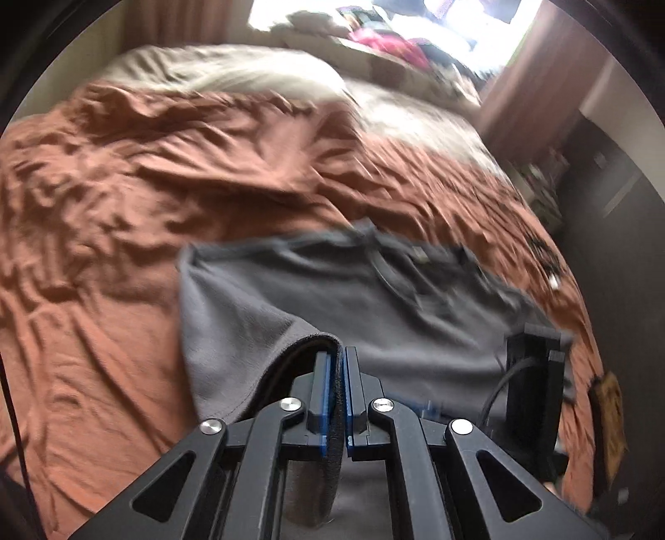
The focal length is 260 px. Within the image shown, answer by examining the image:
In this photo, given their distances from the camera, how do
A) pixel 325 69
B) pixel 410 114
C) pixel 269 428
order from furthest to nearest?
pixel 410 114, pixel 325 69, pixel 269 428

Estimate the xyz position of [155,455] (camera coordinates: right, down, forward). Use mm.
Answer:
(-161, 151, 151)

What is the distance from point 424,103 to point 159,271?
1.242 meters

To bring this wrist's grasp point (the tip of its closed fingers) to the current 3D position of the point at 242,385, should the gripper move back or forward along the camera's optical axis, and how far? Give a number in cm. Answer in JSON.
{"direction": "forward", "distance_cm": 7.6}

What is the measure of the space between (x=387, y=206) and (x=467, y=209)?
0.222 meters

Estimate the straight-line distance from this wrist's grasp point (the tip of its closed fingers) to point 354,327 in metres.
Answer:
0.153

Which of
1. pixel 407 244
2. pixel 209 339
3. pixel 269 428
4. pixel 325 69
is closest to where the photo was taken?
pixel 269 428

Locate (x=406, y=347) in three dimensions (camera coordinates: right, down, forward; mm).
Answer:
(85, 70, 288)

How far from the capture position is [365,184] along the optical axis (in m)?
0.368

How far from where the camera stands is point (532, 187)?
1025 mm

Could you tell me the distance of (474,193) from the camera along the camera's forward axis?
1.772 ft

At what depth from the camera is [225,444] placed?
2.46 inches

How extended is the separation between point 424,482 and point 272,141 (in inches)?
18.71

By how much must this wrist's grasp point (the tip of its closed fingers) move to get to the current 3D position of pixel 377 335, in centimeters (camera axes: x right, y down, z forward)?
(5.0, 1.8, 15.6)

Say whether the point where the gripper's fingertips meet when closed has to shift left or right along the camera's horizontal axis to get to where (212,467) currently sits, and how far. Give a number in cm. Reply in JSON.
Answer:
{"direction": "left", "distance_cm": 3.2}

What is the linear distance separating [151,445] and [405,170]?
0.593 m

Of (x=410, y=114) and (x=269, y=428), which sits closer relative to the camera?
(x=269, y=428)

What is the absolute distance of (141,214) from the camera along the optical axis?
246 millimetres

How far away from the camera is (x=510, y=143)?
3.375 feet

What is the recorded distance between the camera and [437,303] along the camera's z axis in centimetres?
33.1

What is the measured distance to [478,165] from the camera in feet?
2.246

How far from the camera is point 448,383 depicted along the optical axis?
0.908 feet

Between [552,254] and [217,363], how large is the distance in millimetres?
791

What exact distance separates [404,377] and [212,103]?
0.573m

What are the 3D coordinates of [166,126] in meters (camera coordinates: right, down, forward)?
(-0.313, -0.303, 0.332)

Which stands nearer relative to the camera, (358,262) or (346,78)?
(358,262)

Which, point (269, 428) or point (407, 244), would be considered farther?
point (407, 244)
